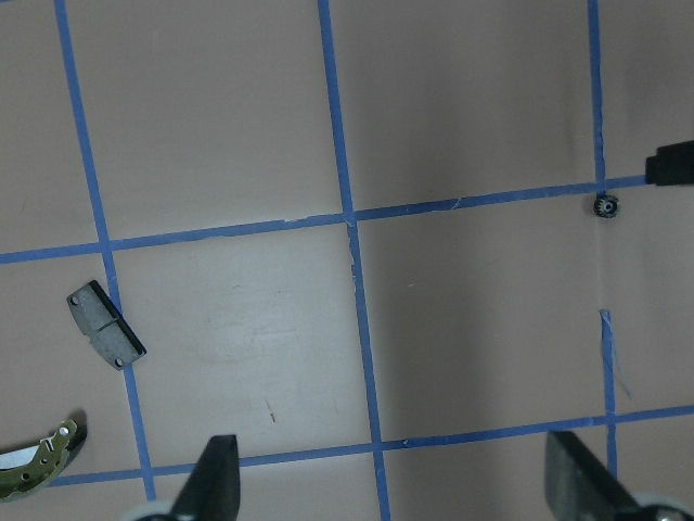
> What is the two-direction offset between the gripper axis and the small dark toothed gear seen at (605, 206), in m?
right 0.23 metres, then up 0.07 metres
